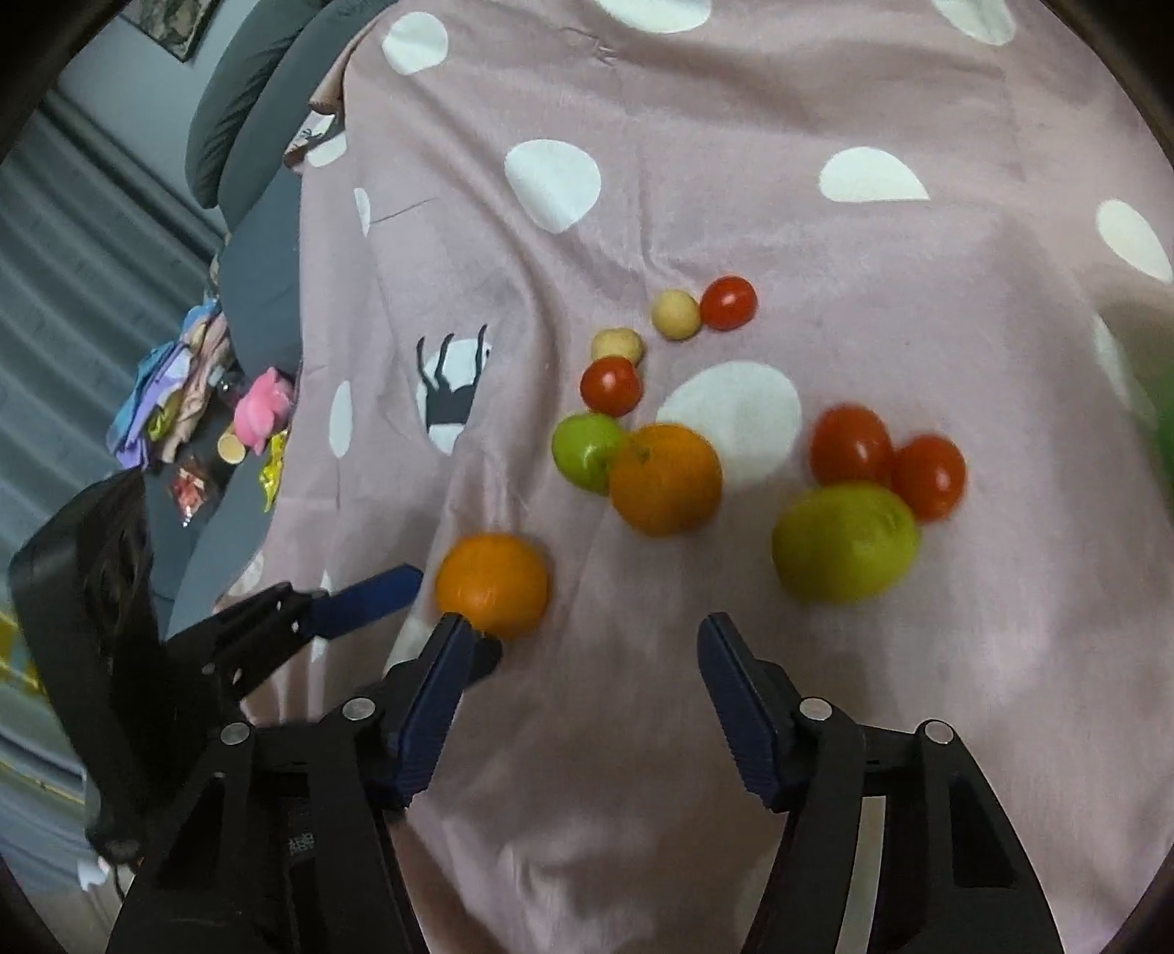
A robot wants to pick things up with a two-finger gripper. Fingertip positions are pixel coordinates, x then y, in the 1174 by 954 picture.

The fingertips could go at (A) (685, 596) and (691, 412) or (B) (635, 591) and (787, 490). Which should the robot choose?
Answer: A

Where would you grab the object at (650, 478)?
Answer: [[610, 544], [741, 444]]

